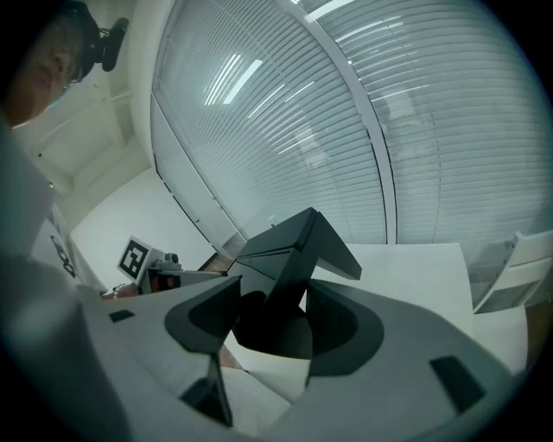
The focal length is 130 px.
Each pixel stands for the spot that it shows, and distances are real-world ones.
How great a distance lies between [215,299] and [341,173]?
0.47m

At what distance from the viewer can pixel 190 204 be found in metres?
1.67

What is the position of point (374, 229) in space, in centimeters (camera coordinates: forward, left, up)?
(45.2, -39.0, -4.4)

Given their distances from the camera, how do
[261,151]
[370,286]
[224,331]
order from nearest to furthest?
[224,331]
[370,286]
[261,151]

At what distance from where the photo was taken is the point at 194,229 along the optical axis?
266.5 cm

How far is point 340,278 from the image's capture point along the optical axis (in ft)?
1.36

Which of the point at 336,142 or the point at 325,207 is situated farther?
the point at 325,207

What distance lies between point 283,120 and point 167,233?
3101mm

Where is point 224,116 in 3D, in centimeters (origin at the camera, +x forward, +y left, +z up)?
(49.3, 24.7, 47.8)

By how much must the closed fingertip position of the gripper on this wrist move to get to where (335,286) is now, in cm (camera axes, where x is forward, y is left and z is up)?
(-3.7, -4.2, 1.2)

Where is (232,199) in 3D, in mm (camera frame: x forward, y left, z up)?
(920, 330, 136)

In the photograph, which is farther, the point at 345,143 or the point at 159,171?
the point at 159,171

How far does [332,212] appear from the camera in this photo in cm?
52.9

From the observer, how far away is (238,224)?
1129 millimetres

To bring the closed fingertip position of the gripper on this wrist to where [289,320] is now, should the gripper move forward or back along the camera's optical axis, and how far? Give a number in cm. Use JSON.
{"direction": "back", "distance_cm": 2.6}

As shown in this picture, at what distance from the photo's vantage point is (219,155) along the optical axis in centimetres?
68.8

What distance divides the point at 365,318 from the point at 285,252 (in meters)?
0.06

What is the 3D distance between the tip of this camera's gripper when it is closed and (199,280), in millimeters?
125

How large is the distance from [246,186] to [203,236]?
8.353ft

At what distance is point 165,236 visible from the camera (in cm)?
226.4

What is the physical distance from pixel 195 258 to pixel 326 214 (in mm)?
3053

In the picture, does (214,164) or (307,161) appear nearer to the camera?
(307,161)

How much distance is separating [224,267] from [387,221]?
267.6 cm

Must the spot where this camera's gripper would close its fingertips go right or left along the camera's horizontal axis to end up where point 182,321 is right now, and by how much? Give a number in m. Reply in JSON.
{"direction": "left", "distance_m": 0.029}

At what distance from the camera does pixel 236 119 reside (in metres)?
0.48

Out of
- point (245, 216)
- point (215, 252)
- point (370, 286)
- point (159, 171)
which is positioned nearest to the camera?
point (370, 286)

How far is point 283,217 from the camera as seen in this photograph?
2.387 ft
